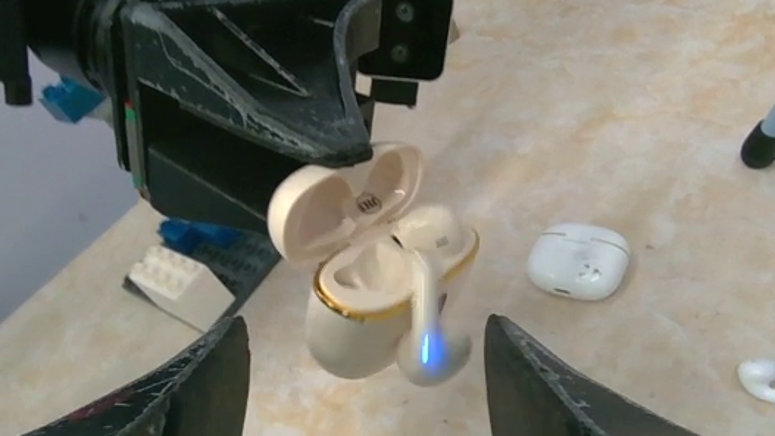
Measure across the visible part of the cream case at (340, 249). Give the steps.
Real span ≈ 4.9 cm
Endpoints: (331, 374), (347, 168)
Span in the image = √((347 - 331)² + (374 - 168)²) = 207 px
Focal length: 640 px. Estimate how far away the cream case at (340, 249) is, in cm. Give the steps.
Distance = focal length · real span / span in the image = 640 · 4.9 / 207 = 15.1 cm
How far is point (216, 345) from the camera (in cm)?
12.0
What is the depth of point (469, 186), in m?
0.459
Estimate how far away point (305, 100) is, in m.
0.174
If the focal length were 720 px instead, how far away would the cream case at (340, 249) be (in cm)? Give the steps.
Distance = focal length · real span / span in the image = 720 · 4.9 / 207 = 17.0 cm
